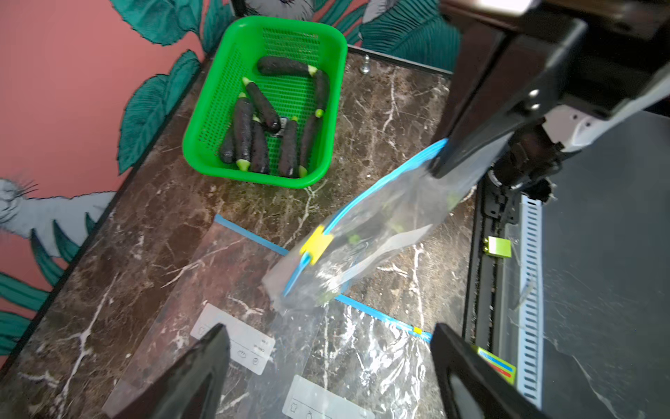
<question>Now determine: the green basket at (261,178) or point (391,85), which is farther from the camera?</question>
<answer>point (391,85)</answer>
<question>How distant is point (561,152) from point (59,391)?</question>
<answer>86.1 cm</answer>
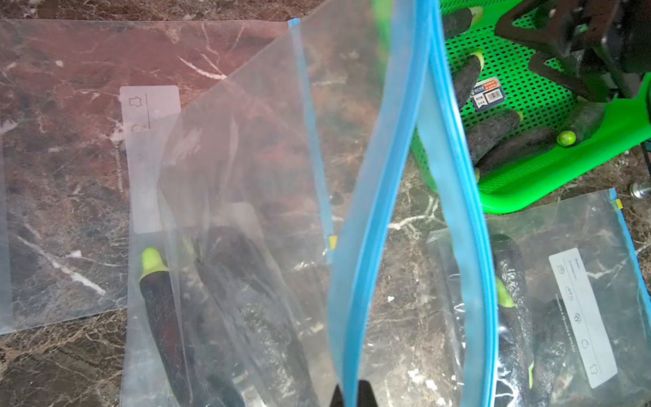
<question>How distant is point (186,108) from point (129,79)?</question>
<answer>5.8 cm</answer>
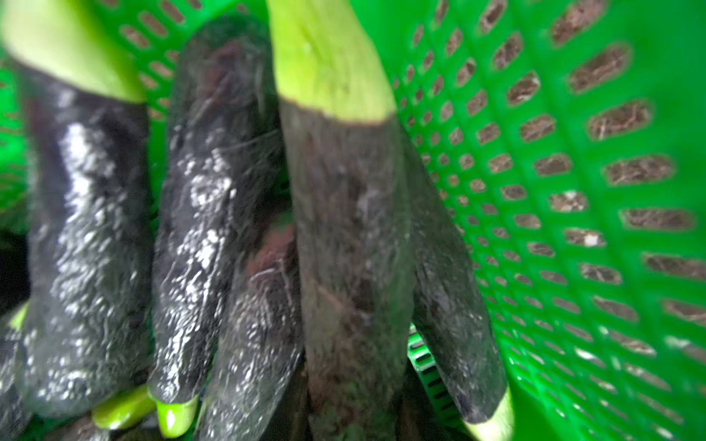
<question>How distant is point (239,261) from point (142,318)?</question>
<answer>5.6 cm</answer>
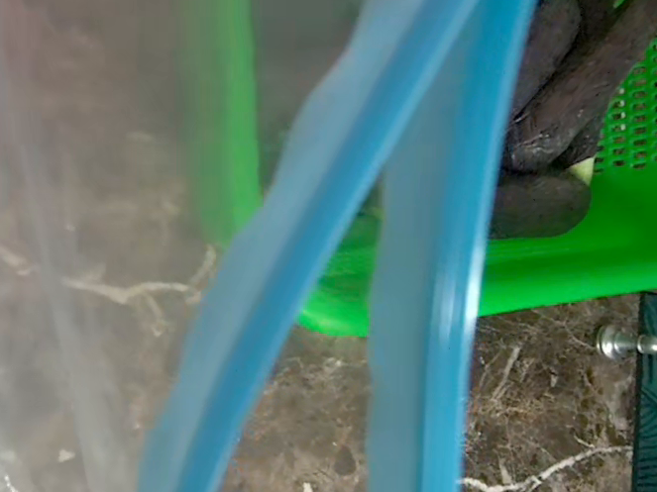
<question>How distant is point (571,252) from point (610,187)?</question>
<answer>8.7 cm</answer>
